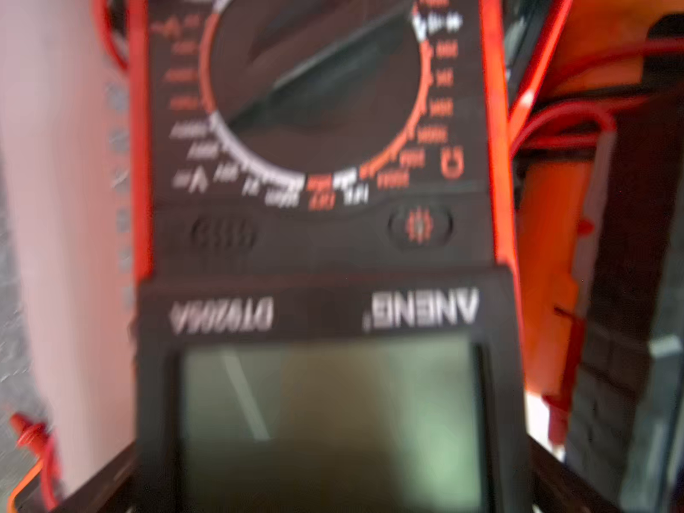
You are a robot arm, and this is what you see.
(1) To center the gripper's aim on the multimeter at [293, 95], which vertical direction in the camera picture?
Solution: up
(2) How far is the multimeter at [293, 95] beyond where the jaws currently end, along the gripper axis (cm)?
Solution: 0.7
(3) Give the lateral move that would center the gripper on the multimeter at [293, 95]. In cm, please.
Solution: 0.8 left
